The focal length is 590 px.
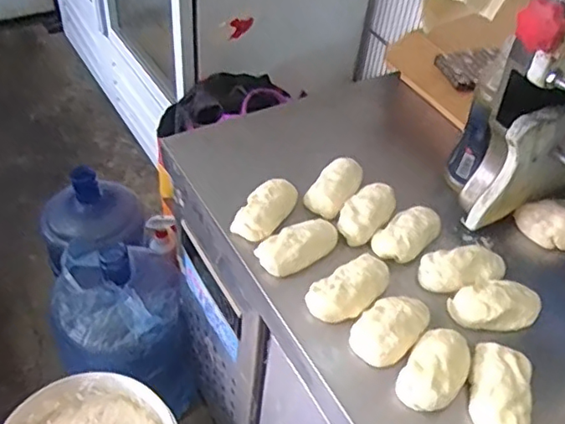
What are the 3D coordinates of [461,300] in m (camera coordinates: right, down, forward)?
(0.203, 0.100, 0.675)

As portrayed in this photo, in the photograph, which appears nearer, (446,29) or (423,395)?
(423,395)

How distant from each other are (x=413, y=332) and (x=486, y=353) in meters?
0.076

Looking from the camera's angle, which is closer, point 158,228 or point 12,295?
point 158,228

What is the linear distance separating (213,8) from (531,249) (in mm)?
924

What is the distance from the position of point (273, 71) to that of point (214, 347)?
2.791 ft

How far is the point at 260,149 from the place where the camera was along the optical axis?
91.7cm

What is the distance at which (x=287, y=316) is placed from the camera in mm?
696

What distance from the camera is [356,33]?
166.9 cm

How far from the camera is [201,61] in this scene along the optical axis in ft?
4.774

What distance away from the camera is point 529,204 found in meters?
0.776

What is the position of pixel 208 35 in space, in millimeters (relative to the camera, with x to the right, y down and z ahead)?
(-178, -425, 1416)

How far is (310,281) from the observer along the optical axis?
2.285 ft

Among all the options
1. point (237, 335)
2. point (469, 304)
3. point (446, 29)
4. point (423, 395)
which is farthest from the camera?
point (446, 29)

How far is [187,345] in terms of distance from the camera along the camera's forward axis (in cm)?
119.0

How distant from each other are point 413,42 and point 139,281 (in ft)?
2.265

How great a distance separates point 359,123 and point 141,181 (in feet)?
3.642

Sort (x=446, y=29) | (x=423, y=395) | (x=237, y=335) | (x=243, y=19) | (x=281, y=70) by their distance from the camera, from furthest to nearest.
(x=281, y=70), (x=243, y=19), (x=446, y=29), (x=237, y=335), (x=423, y=395)

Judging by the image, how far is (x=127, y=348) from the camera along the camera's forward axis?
1.115 meters

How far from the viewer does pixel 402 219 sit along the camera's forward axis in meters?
0.741

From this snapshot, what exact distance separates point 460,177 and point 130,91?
1.408m

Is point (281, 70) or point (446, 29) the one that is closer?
point (446, 29)

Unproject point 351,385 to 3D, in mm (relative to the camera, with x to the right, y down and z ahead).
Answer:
(75, 186, 635)
